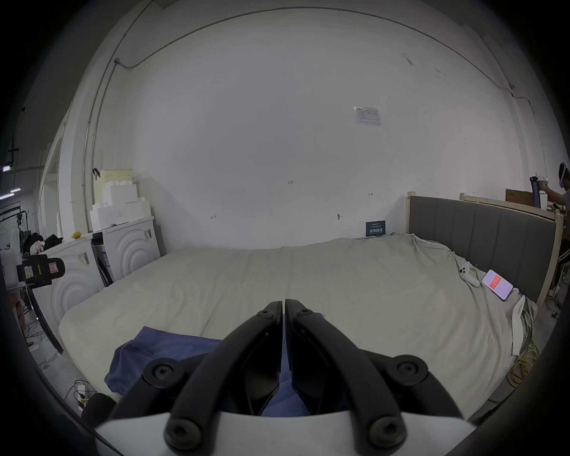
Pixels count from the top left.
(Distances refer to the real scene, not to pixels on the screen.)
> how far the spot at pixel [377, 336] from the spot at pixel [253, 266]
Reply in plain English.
As the crow flies, the spot at pixel [377, 336] to the spot at pixel [253, 266] is 70.5 cm.
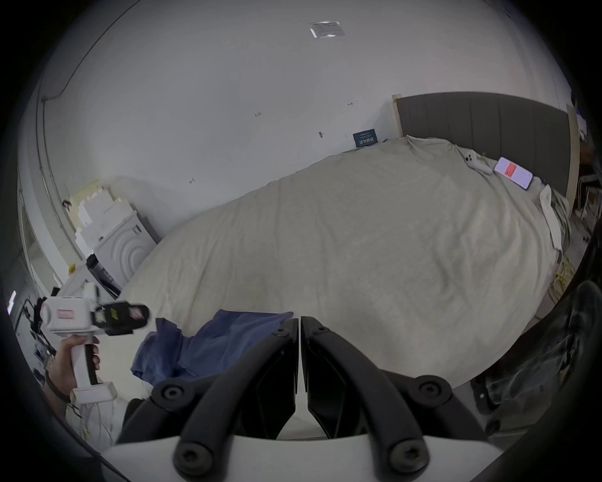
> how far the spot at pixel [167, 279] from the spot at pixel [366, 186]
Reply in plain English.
As the crow flies, the spot at pixel [167, 279] to the spot at pixel [366, 186] is 81.5 cm.
